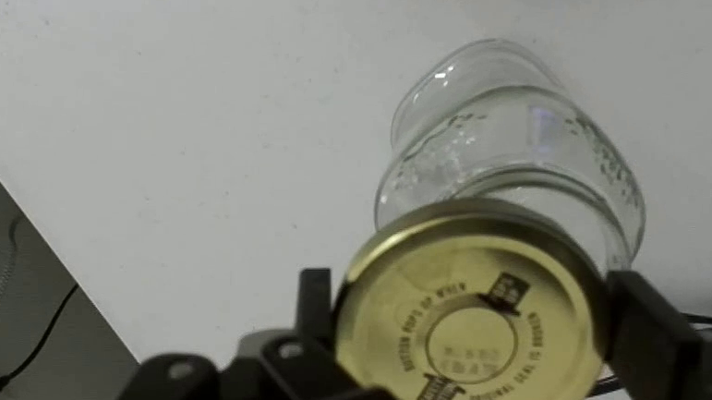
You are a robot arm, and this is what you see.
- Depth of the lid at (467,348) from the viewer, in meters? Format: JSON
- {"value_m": 0.16}
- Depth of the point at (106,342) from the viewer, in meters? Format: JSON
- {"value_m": 0.96}
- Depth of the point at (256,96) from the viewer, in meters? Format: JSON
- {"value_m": 0.36}
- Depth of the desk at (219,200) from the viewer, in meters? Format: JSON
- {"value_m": 0.38}
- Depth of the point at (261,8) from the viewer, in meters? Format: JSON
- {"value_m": 0.34}
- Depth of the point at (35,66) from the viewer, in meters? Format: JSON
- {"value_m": 0.37}
